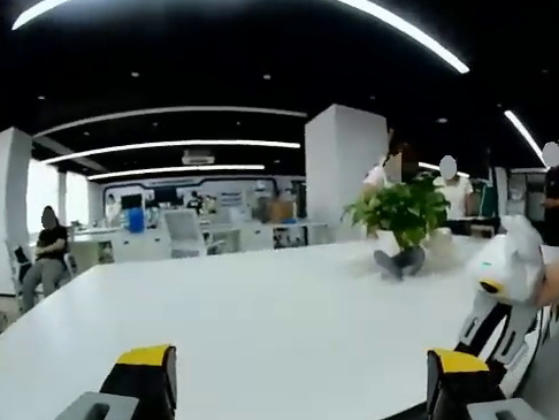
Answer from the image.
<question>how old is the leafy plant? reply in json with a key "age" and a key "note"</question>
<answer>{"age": null, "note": "can't tell the plant's age from a photo"}</answer>
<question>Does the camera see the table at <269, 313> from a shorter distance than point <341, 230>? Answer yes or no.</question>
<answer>Yes.</answer>
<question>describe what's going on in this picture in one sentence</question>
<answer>a wide view of an office with a big white table in front, a leafy green plant on it, yellow-tipped gripper fingers at the bottom edge, and a few people around the room.</answer>
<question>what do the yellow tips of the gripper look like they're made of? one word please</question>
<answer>plastic</answer>
